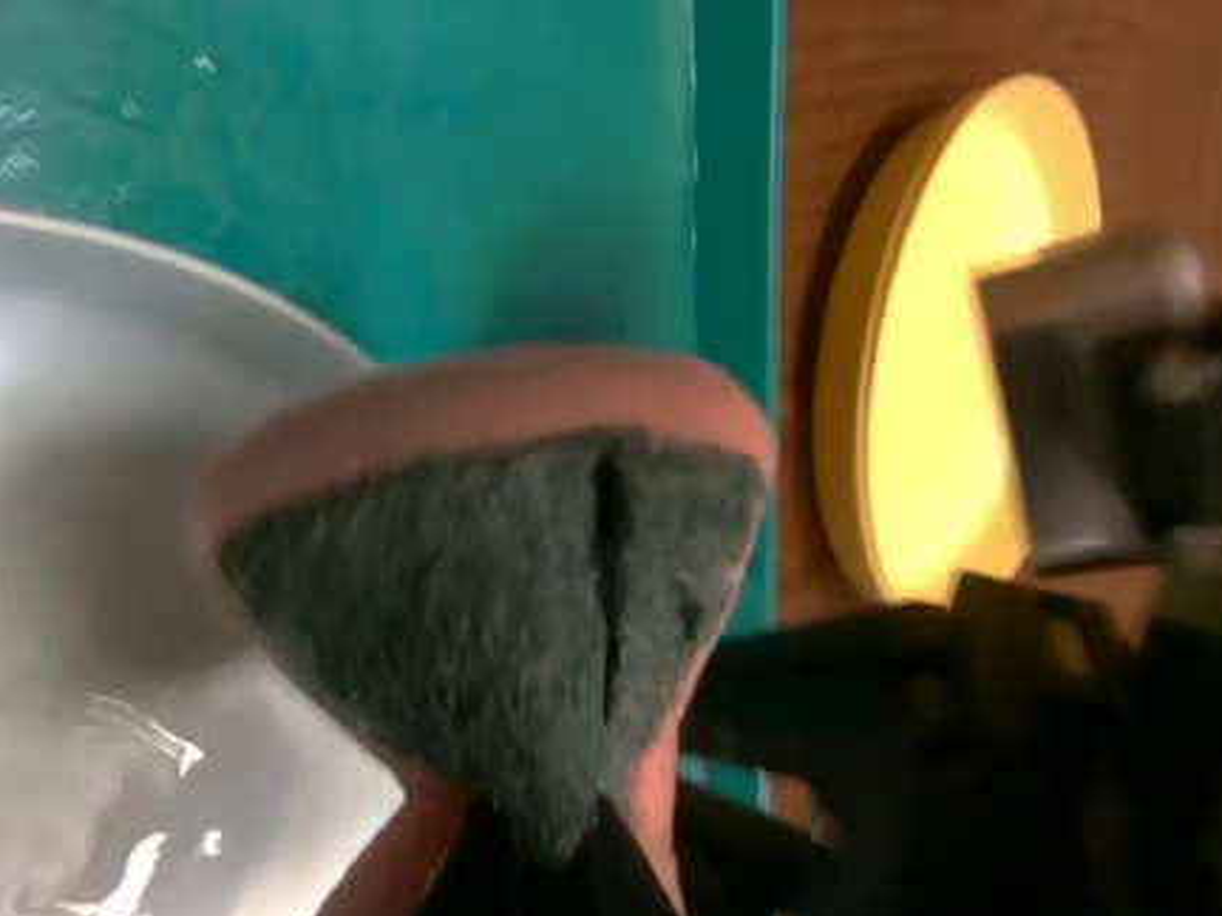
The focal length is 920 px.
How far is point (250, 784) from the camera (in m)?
0.153
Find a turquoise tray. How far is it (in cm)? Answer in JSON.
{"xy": [477, 171], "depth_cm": 16.8}
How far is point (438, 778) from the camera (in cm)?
8.7
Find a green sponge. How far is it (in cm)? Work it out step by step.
Position in the image: (486, 591)
Opposite edges: (374, 741), (593, 431)
Span in pixels = √((593 − 374)² + (741 − 431)²) = 380 px
Actual span ≈ 3.7 cm
Depth = focal length × actual span / span in pixels = 920 × 3.7 / 380 = 9.0 cm
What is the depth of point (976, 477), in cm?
35.9
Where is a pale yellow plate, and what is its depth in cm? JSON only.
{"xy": [982, 194], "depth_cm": 31.7}
